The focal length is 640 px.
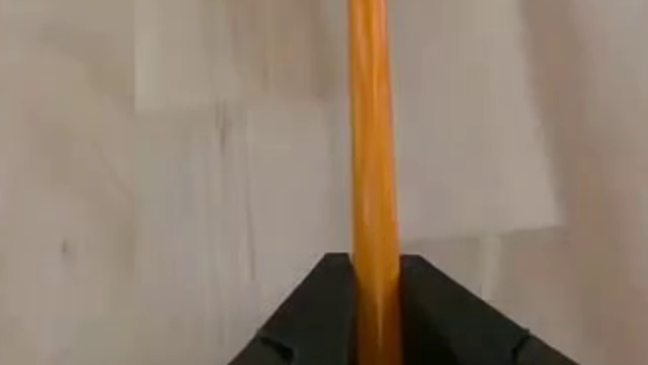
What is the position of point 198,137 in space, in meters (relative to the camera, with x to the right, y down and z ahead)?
(-0.028, -0.010, 0.144)

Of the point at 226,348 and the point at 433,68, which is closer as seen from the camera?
the point at 226,348

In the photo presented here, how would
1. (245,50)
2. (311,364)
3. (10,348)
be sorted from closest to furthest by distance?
(311,364)
(10,348)
(245,50)

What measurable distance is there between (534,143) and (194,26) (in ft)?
0.277

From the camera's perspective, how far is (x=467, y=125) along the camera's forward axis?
15.0 centimetres

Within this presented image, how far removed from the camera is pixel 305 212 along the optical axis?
141 mm

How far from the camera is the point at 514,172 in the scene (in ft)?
0.484

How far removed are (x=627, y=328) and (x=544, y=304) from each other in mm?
19

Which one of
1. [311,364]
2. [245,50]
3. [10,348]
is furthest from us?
[245,50]

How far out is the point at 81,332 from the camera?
131 millimetres

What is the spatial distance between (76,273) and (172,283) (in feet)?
0.066

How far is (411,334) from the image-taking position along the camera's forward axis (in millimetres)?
92

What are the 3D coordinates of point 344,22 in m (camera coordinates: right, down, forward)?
(0.005, -0.039, 0.154)

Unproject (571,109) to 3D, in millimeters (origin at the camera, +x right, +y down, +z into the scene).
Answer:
(59, -17, 153)

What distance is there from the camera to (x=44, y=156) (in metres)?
0.140

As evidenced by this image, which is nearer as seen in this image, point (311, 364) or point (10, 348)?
point (311, 364)

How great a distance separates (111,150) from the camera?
0.464 feet

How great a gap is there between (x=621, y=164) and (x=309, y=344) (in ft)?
0.354

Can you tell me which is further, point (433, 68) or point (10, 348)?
point (433, 68)

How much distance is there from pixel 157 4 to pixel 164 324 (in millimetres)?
75

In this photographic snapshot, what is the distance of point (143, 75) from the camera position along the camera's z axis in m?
0.147

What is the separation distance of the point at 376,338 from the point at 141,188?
0.068 m

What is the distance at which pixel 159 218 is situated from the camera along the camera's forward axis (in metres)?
0.138
